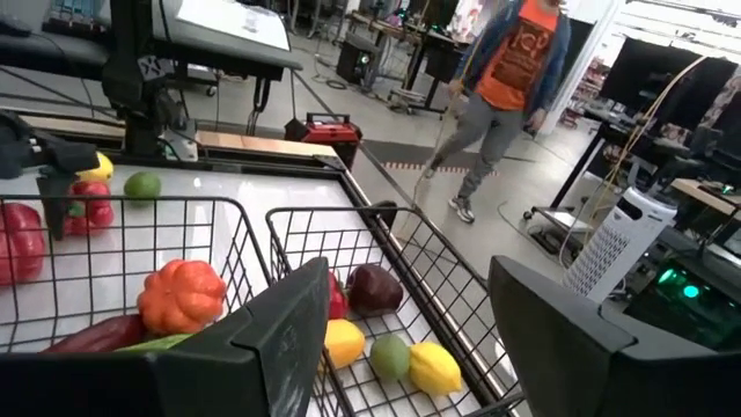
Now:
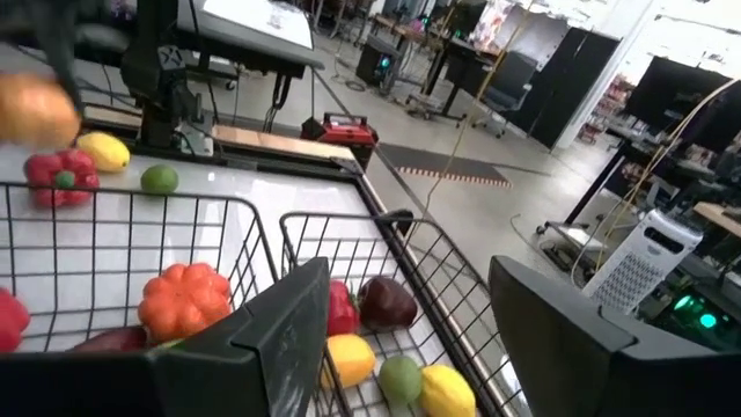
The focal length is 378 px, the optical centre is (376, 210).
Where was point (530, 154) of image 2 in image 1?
[514, 142]
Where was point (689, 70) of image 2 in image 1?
[662, 49]
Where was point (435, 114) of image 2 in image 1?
[418, 108]
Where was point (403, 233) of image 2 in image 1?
[387, 223]
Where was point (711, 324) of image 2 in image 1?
[694, 294]
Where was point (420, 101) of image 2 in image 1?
[402, 96]
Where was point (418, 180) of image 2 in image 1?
[404, 173]
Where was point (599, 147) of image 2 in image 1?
[581, 131]
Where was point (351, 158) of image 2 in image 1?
[334, 155]
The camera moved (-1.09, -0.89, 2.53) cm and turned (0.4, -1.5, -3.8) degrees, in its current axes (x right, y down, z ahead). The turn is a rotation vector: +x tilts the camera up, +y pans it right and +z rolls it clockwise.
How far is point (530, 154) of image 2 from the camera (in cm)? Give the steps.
In image 1: (514, 142)
Lens distortion: small
Without the rotation = (514, 142) rotated by (-0.4, 1.5, 3.8) degrees = (529, 154)
Parallax in x = 529 - 530 = -1 px, too small to triangulate
Estimated depth ≈ 556.0 cm
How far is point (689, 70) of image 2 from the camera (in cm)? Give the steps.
In image 1: (662, 49)
Lens distortion: small
Without the rotation = (662, 49) rotated by (-0.4, 1.5, 3.8) degrees = (687, 69)
Parallax in x = 687 - 689 = -2 px, too small to triangulate
Estimated depth ≈ 266.3 cm
